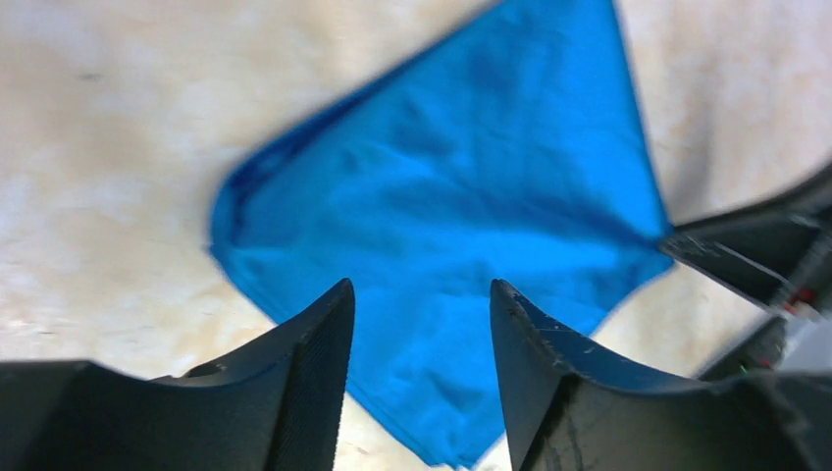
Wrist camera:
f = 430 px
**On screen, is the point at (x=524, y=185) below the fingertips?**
No.

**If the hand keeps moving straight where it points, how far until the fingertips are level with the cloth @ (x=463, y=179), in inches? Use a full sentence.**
Counting only the direction the gripper points, the cloth @ (x=463, y=179) is ahead of the jaw tips by 3.6 in.

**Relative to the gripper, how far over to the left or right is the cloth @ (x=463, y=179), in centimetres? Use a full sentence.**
To be in line with the cloth @ (x=463, y=179), the fingertips should slide 2.2 cm to the right.

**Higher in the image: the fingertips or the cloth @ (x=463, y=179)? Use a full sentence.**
The cloth @ (x=463, y=179) is higher in the image.

